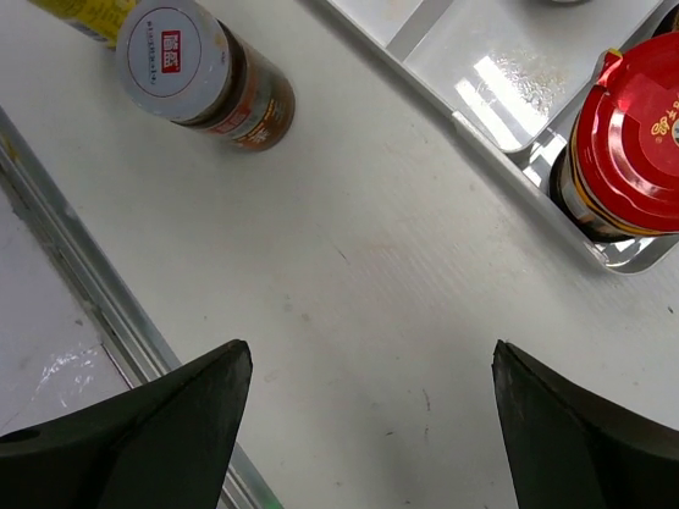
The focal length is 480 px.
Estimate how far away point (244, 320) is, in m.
0.353
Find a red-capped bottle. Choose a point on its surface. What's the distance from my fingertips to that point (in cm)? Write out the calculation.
Where the fingertips would meet: pixel (370, 353), depth ≈ 14.9 cm
Red-capped bottle: pixel (678, 128), depth ≈ 15.5 cm
Ahead = object depth - fingertip depth = 15.5 - 14.9 = 0.6 cm
Right of the fingertips ≈ 10.1 cm
Down from the fingertips ≈ -7.3 cm
Distance = sqrt(ahead^2 + right^2 + down^2) = sqrt(0.6^2 + 10.1^2 + (-7.3)^2) = 12.5 cm
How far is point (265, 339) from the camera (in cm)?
35.1
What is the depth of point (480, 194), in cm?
30.6
